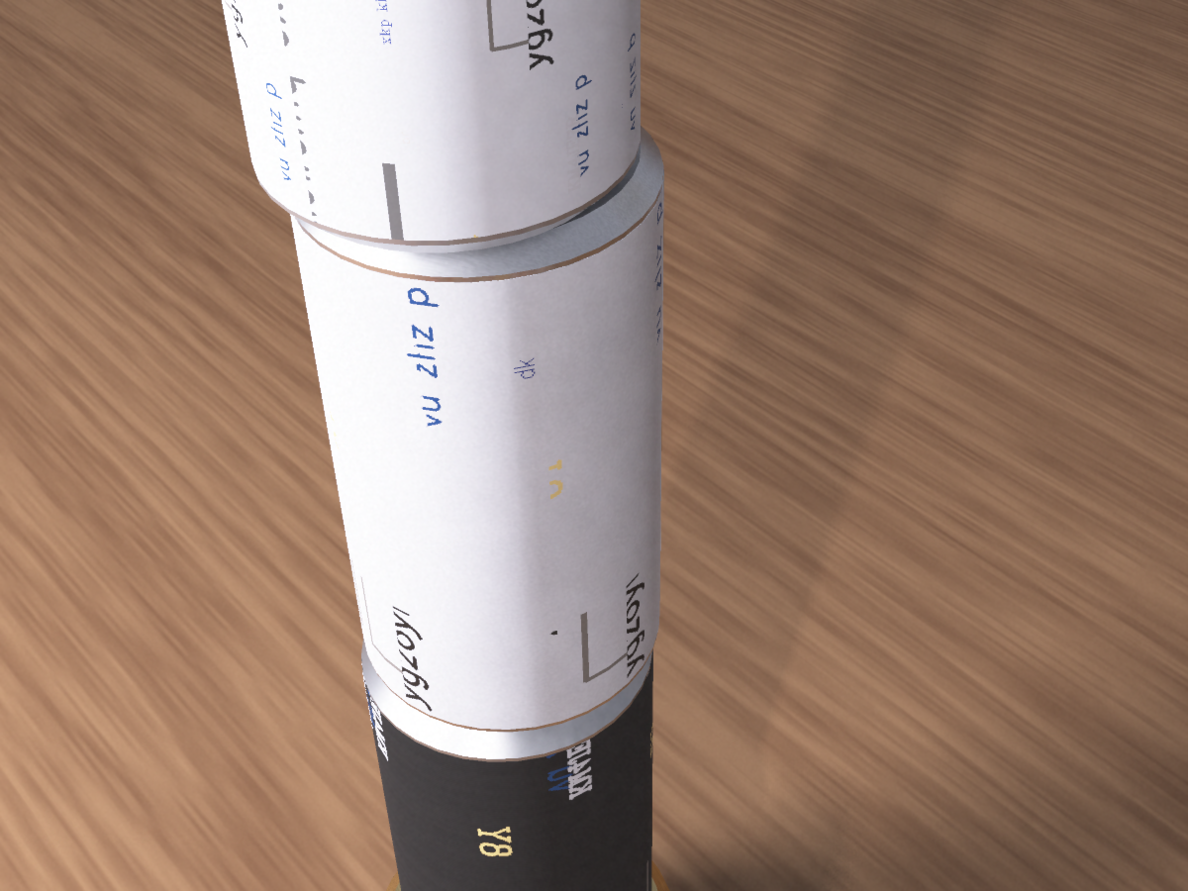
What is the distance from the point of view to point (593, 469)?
28.5 cm

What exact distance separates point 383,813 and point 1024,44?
2.198 feet

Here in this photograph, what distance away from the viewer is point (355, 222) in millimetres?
242

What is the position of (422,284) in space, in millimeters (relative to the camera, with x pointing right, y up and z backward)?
(-28, 26, -251)

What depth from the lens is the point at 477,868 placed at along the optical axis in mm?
356

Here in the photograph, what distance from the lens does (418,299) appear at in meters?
0.253

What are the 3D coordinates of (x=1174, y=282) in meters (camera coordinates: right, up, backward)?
(0.290, 0.081, -0.779)

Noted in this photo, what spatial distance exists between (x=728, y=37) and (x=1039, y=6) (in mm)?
208

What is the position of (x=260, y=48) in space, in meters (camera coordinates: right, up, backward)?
(-0.049, 0.059, -0.231)

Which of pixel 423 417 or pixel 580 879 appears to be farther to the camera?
pixel 580 879

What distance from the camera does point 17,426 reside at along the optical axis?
0.712 meters

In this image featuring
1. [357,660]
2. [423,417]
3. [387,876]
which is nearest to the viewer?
[423,417]

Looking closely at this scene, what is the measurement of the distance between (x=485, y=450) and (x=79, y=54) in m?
0.822

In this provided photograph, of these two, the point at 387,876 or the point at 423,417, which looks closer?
the point at 423,417

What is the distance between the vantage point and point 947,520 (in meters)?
0.652

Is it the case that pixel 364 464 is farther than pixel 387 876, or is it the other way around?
pixel 387 876

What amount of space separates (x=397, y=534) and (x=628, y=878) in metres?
0.132

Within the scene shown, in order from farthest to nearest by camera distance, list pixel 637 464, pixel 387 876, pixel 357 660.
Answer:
pixel 357 660 → pixel 387 876 → pixel 637 464

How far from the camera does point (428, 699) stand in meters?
0.323

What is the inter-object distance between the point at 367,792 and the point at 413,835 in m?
0.198

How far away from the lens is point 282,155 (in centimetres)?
24.2

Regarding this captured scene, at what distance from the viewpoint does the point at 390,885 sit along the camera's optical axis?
0.446 m

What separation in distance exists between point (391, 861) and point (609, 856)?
185 millimetres
